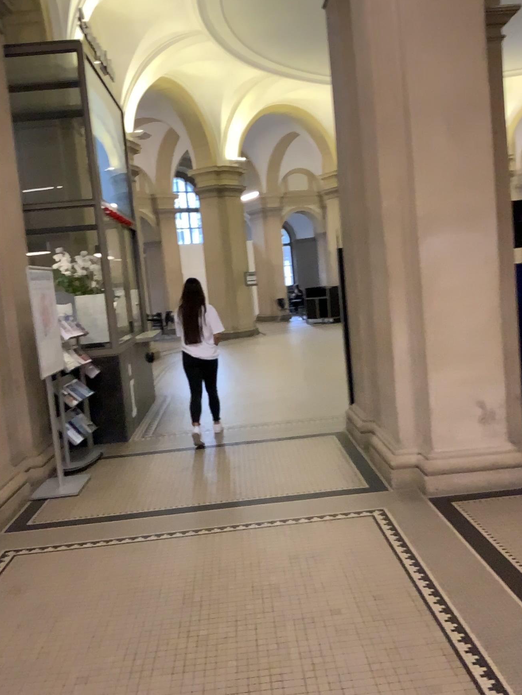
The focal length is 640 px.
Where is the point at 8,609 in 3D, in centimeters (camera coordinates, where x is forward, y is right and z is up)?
(326, -128, -133)

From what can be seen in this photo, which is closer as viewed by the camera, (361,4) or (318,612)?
(318,612)

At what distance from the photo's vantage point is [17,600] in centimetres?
335

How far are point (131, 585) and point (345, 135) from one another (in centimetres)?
339

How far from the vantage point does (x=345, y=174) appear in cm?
483

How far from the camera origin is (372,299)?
473 cm

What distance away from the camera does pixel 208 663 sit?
265 cm

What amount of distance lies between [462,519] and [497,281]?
1.64 meters

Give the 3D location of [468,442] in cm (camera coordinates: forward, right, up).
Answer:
(439, 142, -65)

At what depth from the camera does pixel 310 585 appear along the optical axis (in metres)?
3.22

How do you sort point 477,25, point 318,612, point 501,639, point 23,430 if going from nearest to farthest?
1. point 501,639
2. point 318,612
3. point 477,25
4. point 23,430

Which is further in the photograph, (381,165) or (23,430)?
(23,430)

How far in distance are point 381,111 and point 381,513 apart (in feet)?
8.80

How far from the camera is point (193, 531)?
406 cm

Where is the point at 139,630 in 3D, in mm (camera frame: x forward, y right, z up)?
(2954, -555, -1299)

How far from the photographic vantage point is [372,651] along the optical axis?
8.62 feet

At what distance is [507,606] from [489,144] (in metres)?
2.90

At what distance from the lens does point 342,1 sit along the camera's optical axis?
459cm

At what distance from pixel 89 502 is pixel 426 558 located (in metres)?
2.54

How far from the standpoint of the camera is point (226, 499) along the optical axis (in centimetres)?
455

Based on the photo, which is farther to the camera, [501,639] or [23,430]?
[23,430]

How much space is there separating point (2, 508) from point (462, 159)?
3.99 metres

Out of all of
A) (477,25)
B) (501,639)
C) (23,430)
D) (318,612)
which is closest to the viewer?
(501,639)
